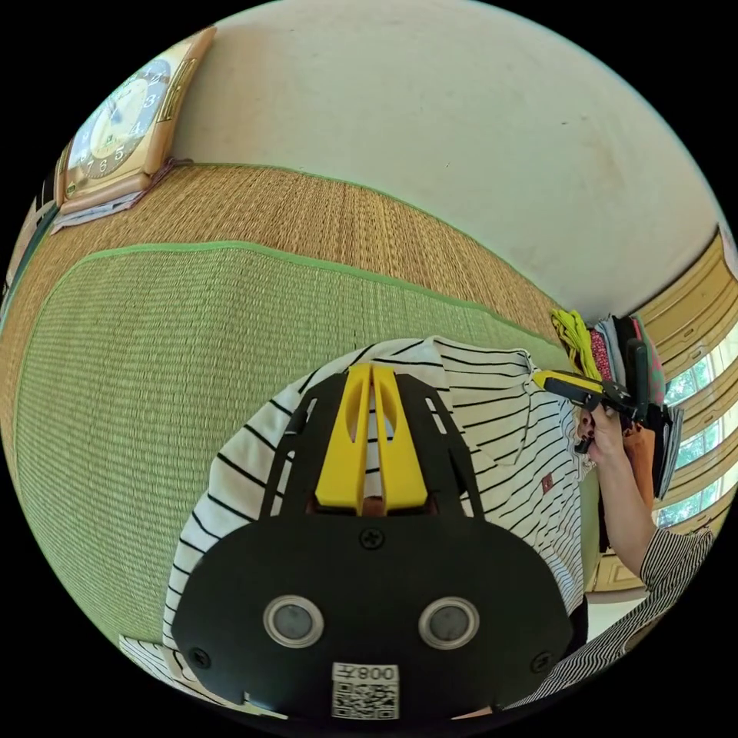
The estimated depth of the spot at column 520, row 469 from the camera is 25.3 cm.
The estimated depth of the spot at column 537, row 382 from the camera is 33.0 cm.
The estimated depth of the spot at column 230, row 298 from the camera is 18.0 cm.
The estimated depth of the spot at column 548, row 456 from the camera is 30.1 cm.
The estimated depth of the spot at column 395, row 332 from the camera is 25.4 cm.
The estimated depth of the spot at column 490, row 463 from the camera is 23.5 cm.
